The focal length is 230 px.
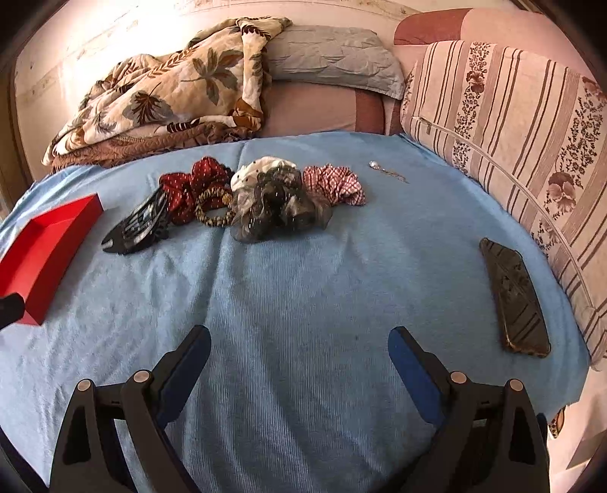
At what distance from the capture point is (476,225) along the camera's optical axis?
0.27 m

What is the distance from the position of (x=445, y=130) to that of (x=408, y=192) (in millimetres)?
247

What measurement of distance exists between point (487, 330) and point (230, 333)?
220 mm

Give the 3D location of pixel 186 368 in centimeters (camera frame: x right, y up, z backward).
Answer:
(-4.5, -4.3, -7.9)

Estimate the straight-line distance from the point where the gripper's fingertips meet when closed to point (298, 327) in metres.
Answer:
0.04

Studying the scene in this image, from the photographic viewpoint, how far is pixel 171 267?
0.21 m

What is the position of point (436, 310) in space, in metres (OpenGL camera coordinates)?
(0.117, -0.041, -0.173)

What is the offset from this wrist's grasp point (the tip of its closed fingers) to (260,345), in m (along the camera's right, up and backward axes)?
(-0.029, -0.021, -0.025)

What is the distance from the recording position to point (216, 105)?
0.45m

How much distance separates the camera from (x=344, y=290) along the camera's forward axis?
19.0 cm

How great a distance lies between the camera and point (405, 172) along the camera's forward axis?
0.37 meters

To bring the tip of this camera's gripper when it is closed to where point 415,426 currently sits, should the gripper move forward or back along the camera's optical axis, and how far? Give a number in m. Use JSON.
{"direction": "back", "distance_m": 0.019}

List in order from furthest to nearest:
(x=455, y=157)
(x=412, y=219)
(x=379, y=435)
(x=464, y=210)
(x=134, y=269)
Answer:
(x=455, y=157)
(x=464, y=210)
(x=412, y=219)
(x=134, y=269)
(x=379, y=435)

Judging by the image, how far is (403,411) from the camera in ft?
0.39

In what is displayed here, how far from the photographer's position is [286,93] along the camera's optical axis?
0.48 meters

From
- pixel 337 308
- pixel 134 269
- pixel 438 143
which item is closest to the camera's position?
pixel 337 308

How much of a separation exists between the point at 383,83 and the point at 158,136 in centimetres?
60.0

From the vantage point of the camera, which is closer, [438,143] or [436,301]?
[436,301]

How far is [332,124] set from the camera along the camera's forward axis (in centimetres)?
54.8

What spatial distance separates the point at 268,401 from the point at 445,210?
12.96 inches

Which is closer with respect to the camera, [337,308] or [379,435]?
[379,435]

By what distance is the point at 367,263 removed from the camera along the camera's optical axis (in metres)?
0.21

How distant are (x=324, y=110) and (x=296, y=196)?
464mm

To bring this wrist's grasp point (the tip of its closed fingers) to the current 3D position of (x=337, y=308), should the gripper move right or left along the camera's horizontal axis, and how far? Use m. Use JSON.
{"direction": "right", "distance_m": 0.029}

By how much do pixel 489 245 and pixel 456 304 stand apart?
12.6 centimetres

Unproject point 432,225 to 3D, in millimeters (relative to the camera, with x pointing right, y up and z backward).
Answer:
(171, 48, -261)
